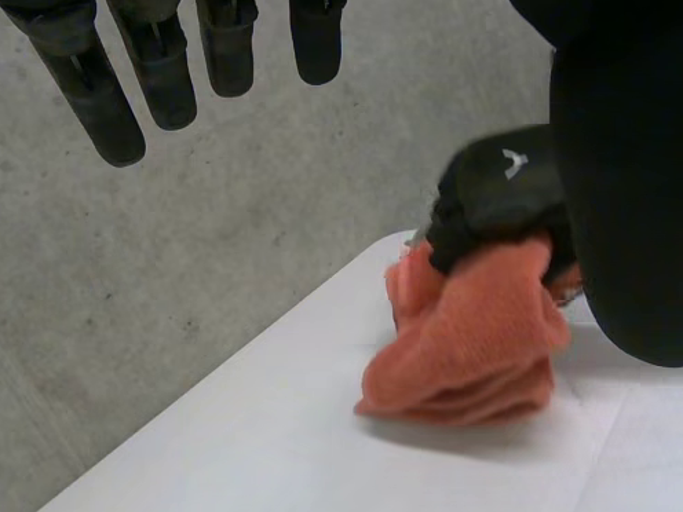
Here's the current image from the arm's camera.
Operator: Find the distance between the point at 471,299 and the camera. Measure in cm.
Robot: The point at 471,299 is at a depth of 38.8 cm.
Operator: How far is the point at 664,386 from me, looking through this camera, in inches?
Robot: Looking through the camera, the point at 664,386 is about 15.3 in away.
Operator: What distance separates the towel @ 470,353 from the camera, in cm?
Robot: Measured from the camera, the towel @ 470,353 is 38.4 cm away.
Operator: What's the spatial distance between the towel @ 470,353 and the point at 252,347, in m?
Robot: Between the towel @ 470,353 and the point at 252,347, the distance is 0.467 m.
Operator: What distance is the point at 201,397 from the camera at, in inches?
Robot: Relative to the camera, the point at 201,397 sits at a depth of 27.4 in.
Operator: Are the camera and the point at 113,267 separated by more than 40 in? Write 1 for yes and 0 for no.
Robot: 0
